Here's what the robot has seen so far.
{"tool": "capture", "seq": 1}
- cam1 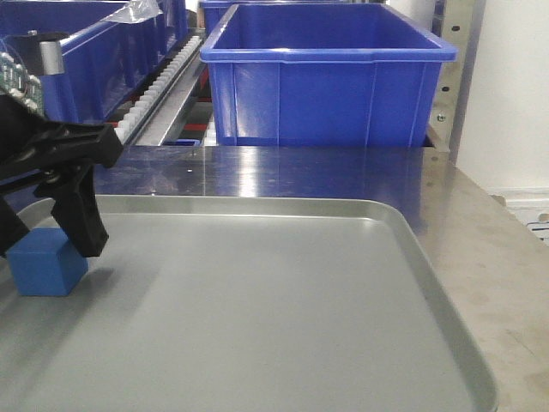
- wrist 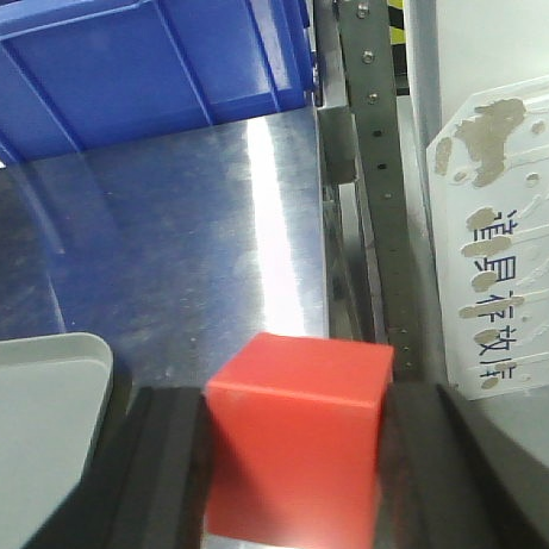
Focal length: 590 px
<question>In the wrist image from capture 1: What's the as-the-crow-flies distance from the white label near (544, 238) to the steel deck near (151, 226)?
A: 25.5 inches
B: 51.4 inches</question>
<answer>A</answer>
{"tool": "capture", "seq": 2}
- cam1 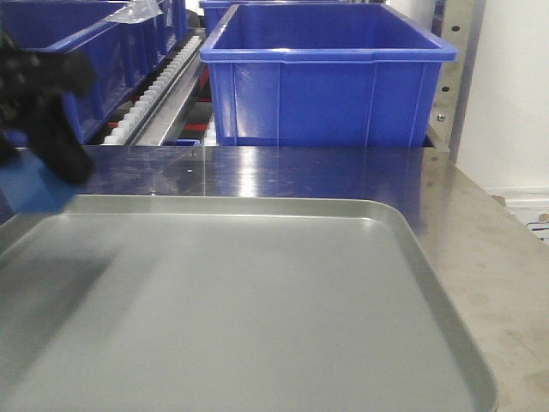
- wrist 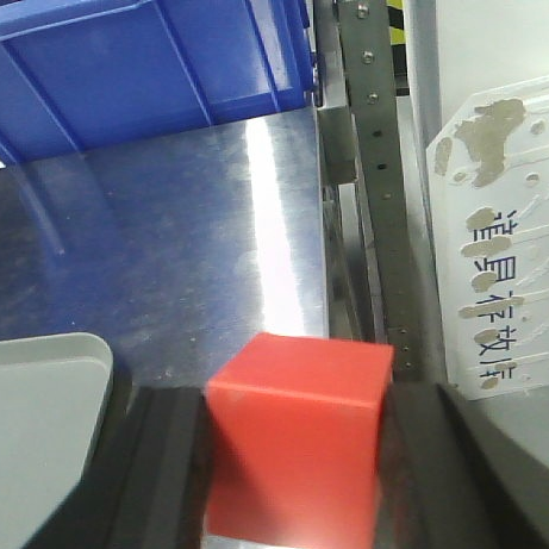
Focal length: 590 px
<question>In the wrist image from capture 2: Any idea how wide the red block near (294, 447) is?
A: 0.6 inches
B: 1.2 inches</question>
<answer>B</answer>
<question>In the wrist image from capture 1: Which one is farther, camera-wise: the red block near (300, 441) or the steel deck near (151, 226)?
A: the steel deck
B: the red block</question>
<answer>A</answer>
